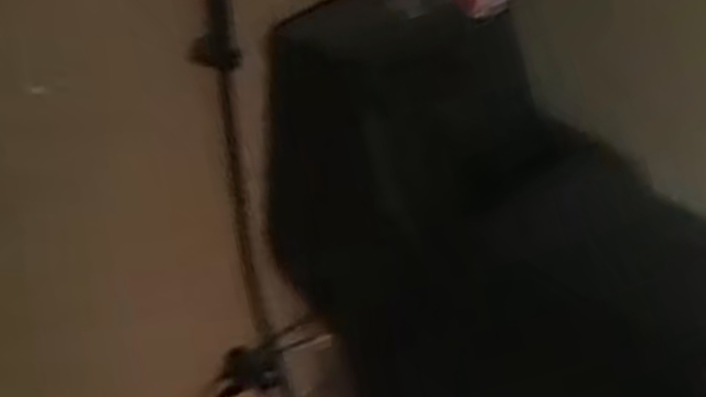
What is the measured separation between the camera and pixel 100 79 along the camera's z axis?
1.107 meters

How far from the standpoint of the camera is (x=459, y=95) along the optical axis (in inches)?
55.44

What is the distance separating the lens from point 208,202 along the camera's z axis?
4.372ft

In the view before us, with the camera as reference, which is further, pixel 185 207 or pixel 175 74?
pixel 185 207

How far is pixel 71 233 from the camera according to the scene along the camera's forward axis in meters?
1.287

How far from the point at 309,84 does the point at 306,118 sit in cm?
6.3

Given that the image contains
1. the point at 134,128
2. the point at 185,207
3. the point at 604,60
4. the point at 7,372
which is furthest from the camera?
the point at 604,60

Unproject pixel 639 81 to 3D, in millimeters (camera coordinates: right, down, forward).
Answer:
(436, -178, 1604)

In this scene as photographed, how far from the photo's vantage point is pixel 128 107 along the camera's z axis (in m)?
1.163

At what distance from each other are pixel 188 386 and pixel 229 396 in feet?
0.268

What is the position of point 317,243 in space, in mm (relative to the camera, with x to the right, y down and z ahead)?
(-50, 64, 1465)

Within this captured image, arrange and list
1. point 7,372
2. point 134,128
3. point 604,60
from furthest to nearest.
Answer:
point 604,60, point 134,128, point 7,372

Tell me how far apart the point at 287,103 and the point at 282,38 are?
0.112 m

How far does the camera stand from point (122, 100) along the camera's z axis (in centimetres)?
115.2

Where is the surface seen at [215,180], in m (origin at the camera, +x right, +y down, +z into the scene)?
(-0.175, -0.023, 1.314)

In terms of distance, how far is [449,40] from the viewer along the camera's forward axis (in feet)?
4.352

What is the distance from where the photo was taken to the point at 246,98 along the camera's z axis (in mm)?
1245

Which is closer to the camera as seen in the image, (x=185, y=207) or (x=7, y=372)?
(x=7, y=372)

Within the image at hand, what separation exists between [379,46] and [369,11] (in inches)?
1.67

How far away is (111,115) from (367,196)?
16.35 inches

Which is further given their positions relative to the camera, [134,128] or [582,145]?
[582,145]

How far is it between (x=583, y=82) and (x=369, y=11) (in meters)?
0.432

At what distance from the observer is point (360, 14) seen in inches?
49.36
